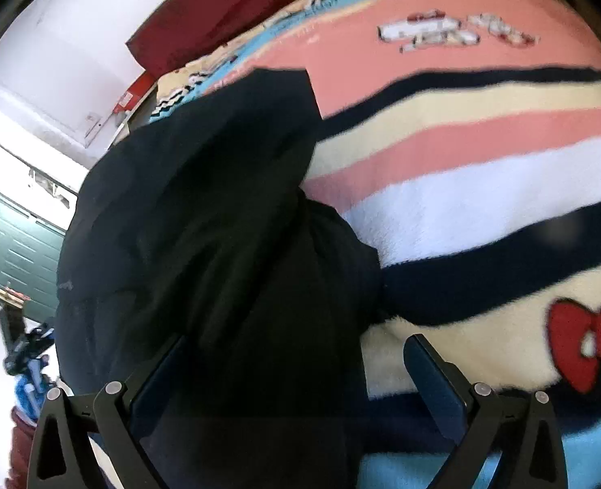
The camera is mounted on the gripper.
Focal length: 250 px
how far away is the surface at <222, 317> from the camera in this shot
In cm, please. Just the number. 10.4
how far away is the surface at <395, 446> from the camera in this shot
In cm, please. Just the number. 8.6
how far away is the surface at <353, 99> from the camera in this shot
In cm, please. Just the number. 22.3
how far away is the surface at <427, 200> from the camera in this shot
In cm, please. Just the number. 13.6
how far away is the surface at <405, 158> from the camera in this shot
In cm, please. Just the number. 15.6
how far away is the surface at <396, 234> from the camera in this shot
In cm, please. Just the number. 14.1
